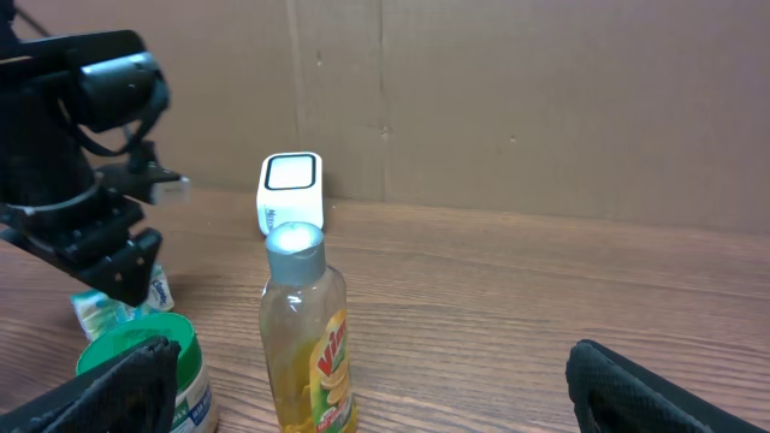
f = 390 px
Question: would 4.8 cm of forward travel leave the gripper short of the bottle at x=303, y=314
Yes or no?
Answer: yes

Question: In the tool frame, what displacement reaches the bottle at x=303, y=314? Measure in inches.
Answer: left by 1.7 in, down by 2.6 in, forward by 3.8 in

